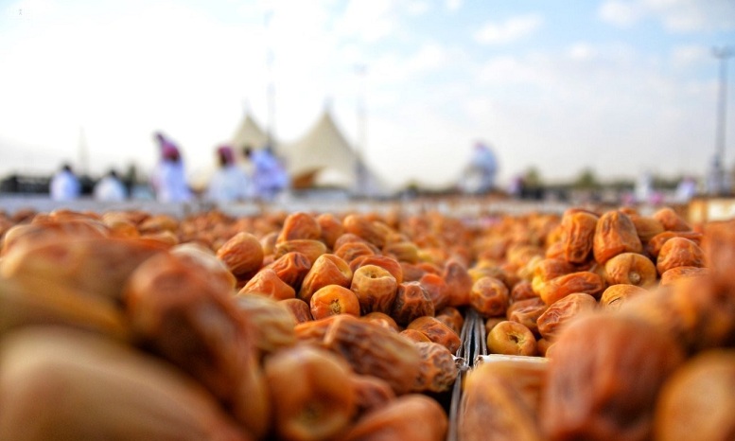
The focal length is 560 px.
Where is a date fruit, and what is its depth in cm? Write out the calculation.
Location: (564, 313)
Edges: (538, 331), (590, 295)
Apparent size = sqrt((590 - 538)**2 + (331 - 295)**2) = 63 px
Real size ~ 3.4 cm
Distance from the camera = focal length * real size / apparent size = 560 * 3.4 / 63 = 30.2 cm
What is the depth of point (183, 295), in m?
0.209
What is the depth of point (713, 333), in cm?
21.4
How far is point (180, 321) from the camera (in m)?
0.209
